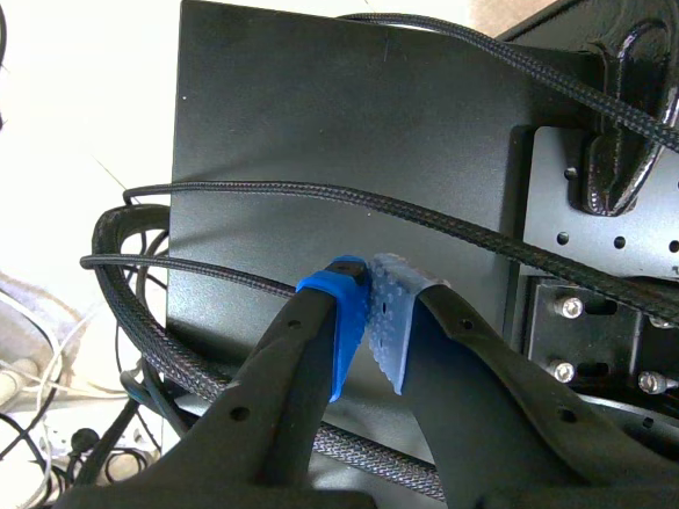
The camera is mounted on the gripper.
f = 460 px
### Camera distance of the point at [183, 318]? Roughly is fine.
8 in

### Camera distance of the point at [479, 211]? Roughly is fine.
8 in

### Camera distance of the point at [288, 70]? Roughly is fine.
8 in

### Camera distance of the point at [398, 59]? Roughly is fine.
8 in

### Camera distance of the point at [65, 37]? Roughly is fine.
27 in

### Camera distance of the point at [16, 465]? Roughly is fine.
28 in

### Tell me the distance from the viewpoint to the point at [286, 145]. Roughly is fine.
8 in

